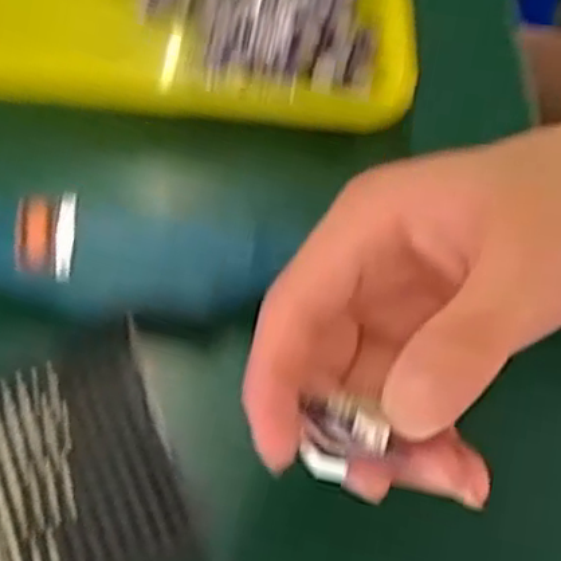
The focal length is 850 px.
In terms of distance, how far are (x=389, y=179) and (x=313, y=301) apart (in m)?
0.045

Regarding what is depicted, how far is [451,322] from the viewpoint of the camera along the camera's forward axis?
232 mm

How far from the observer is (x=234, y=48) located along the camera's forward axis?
413mm

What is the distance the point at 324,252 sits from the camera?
0.812ft

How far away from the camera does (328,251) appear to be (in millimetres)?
247

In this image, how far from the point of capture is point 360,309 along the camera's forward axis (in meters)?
0.267

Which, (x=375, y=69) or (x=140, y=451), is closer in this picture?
(x=140, y=451)

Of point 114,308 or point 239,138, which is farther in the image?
point 239,138

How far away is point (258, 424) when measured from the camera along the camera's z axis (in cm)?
22.8

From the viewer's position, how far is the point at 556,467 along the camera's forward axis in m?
0.432

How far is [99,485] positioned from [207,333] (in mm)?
77

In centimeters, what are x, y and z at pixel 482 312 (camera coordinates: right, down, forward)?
(5.4, 0.8, 23.6)

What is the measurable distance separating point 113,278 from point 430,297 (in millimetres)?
130

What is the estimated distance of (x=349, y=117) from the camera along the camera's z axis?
0.391m

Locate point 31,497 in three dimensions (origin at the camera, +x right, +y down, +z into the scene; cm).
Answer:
(-8.8, 7.6, 29.4)

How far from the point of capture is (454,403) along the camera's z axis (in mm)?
224

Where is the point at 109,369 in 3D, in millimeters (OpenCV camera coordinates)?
(-67, 34, 326)

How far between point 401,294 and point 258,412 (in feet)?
0.215

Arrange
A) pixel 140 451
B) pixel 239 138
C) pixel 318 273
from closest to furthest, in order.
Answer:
pixel 318 273
pixel 140 451
pixel 239 138

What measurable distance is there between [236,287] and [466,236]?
0.121 m

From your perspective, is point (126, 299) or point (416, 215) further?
point (126, 299)

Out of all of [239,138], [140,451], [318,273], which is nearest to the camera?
[318,273]

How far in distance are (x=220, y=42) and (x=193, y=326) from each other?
156 mm
